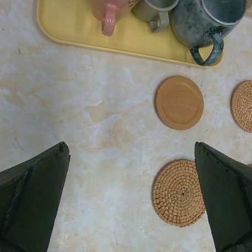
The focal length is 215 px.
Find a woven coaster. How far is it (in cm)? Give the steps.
Pixel: (178, 192)
Edge pixels: (169, 162), (183, 227)
Size in the image = √((183 − 169)² + (227 − 162)²) = 66 px
Physical size ≈ 10.7 cm
Distance from the camera = focal length × physical size / size in the image = 215 × 10.7 / 66 = 34.9 cm
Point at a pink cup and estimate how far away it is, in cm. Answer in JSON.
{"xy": [112, 5], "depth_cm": 25.5}
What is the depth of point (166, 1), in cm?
33.2
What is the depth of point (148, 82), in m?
0.34
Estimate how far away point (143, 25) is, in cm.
34.4
